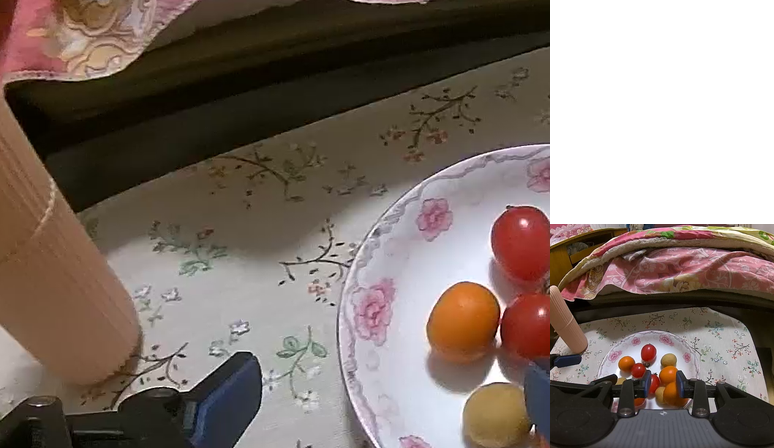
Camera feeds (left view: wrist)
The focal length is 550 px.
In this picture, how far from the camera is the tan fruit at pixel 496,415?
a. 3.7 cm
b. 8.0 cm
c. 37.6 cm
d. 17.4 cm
d
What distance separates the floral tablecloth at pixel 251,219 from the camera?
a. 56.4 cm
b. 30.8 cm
b
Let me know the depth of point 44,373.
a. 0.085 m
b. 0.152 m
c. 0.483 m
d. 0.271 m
d
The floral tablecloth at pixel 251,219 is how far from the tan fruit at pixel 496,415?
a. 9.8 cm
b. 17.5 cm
b
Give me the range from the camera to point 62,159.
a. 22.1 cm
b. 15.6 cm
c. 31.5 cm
c
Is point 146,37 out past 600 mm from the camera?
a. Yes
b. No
b
